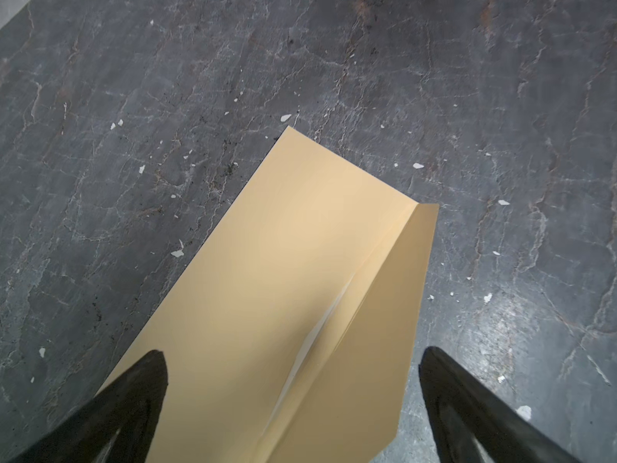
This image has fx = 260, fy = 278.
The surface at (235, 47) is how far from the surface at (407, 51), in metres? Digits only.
0.148
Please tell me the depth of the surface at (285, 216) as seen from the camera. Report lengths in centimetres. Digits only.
18.2
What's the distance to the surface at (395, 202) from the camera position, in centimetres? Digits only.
17.9
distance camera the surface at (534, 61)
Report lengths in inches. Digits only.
7.8
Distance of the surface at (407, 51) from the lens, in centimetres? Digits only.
20.7
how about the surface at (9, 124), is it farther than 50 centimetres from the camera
No
